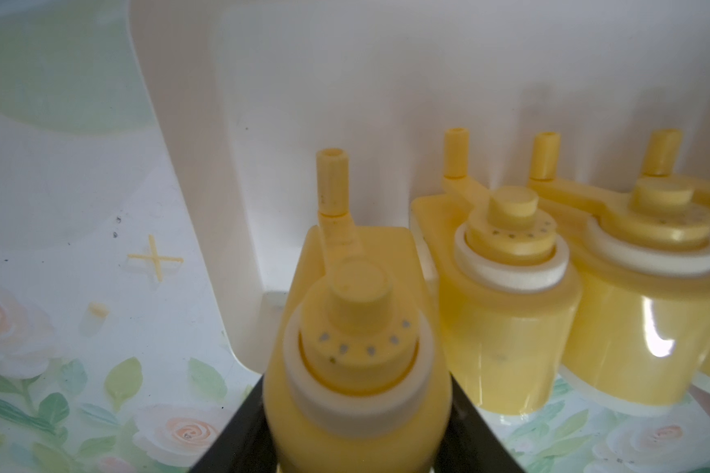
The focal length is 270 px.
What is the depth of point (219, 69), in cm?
13.3
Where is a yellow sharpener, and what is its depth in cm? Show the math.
Position in the image: (509, 292)
Opposite edges: (439, 286), (568, 251)
Size in pixels = √((568 - 439)² + (286 - 251)²) = 134 px
Physical size ≈ 4.2 cm
Depth = focal length × physical size / size in pixels = 270 × 4.2 / 134 = 8.5 cm
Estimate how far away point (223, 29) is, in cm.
12.7
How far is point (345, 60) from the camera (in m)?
0.13
